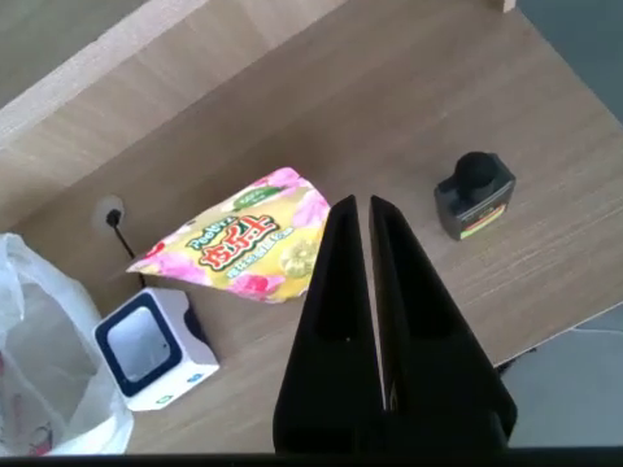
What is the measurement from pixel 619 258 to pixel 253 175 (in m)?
0.412

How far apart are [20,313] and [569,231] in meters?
0.627

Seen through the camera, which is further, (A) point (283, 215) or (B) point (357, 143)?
(B) point (357, 143)

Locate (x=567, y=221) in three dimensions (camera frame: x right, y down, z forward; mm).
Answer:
(263, -13, 423)

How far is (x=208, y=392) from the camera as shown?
1.590 ft

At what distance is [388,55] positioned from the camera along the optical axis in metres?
0.522

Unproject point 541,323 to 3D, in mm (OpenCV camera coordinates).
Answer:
(227, 89, 408)

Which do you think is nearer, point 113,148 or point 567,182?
point 567,182

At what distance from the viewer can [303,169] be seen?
520mm

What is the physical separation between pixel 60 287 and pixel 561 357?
112.6cm

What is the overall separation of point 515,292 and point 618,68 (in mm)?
1155

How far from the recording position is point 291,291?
453 millimetres

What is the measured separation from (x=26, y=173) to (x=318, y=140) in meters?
0.373

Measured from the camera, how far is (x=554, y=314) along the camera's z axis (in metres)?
0.406

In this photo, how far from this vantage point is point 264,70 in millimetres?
565

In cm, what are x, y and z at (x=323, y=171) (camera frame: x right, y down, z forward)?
(1.5, -7.4, 51.0)

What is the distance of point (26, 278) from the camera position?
1.805 feet

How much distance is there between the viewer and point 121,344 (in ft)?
1.551

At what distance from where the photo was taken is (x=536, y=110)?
0.458m

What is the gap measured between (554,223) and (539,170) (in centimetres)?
6.0

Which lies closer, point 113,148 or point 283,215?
point 283,215
